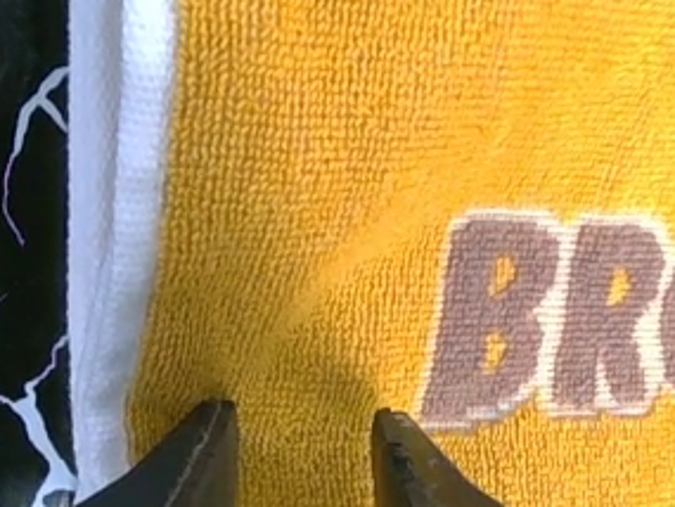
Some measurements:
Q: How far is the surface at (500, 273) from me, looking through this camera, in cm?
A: 15.4 centimeters
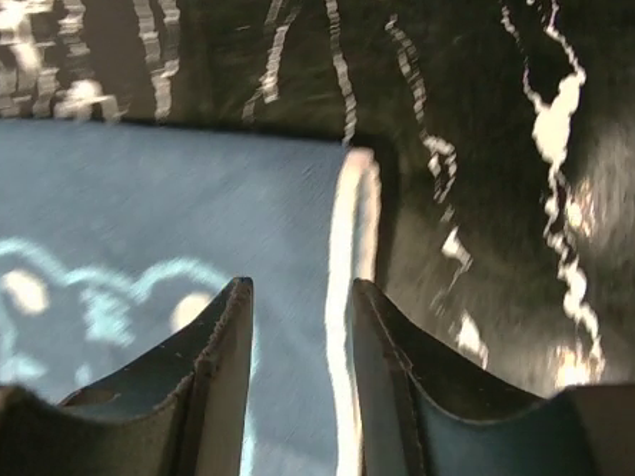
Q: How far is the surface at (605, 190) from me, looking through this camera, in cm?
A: 17.6 centimeters
